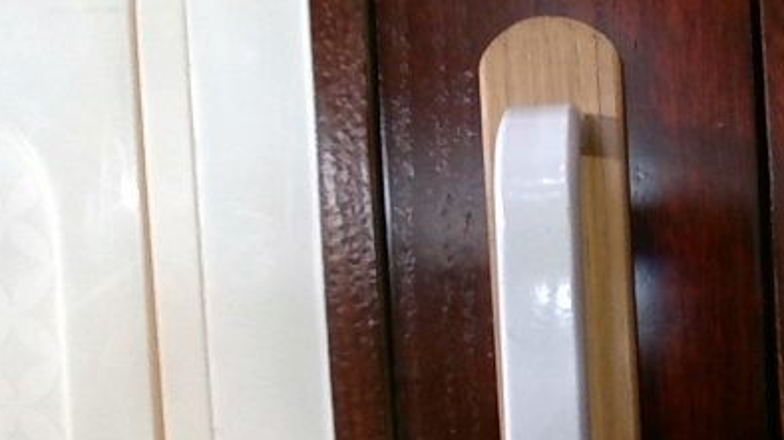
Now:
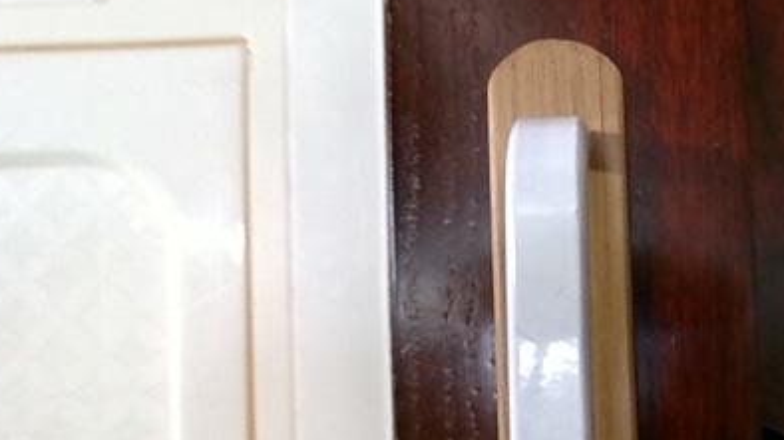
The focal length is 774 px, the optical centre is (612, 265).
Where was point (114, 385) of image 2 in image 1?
out of view
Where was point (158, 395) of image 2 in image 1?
[46, 410]
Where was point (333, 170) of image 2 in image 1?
[248, 122]
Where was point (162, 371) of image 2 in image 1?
[49, 380]
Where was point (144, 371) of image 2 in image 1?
[27, 380]
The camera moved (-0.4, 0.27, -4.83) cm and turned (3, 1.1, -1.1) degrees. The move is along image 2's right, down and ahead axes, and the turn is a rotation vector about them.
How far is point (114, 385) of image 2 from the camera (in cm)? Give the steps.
Same point in image 1: out of view, so can't triangulate
Depth by eye ≈ 22.1 cm
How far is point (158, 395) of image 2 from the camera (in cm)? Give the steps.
Same point in image 1: (46, 410)
Lens distortion: small
With the camera's turn undone = (46, 410) rotated by (-3, -1.1, 1.1) degrees = (13, 443)
Shift in x = 13 - 158 = -145 px
Pixels from centre = 13 - 612 = -599 px
Depth = (focal length · move right - pixels from centre · move ahead) / shift = (774 · (-0.4) - (-599) · (-4.83)) / (-145) = (-309.6 - 2893.17) / (-145) = -3202.77 / (-145) = 22.1 cm
